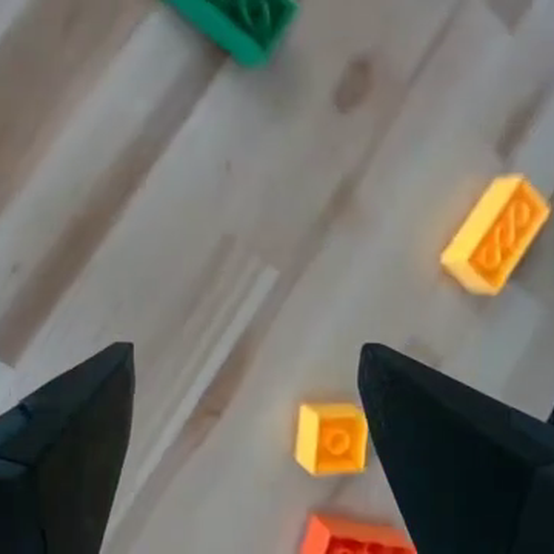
If the arm slides the yellow block at pixel (x=333, y=425) to the right in the image, does that move it toward or away from the small orange block at pixel (x=487, y=248)? Answer: toward
Which thirds line could the small orange block at pixel (x=487, y=248) reach without crossing the centre of the frame: right or left? Answer: right
Would moving the gripper right in the camera's view bring it closer to the yellow block at pixel (x=333, y=425)? Answer: yes
If a waterline drawn on the image rose steadily from its bottom edge, which of the small orange block at pixel (x=487, y=248) or the yellow block at pixel (x=333, y=425) would it reach last? Answer: the small orange block
